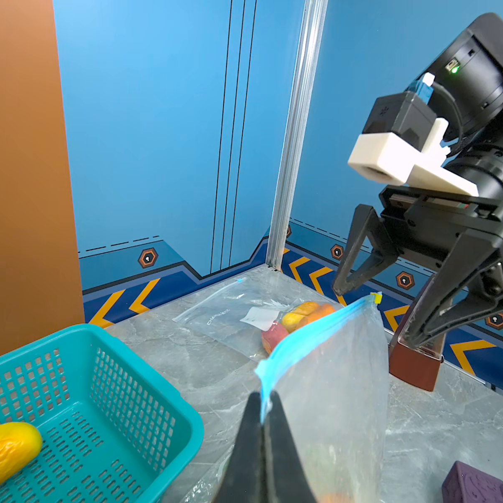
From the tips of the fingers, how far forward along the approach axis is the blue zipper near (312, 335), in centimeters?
3
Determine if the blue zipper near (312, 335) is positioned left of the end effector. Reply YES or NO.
NO
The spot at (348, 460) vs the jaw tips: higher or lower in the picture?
lower
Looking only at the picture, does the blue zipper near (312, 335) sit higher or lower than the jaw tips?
higher
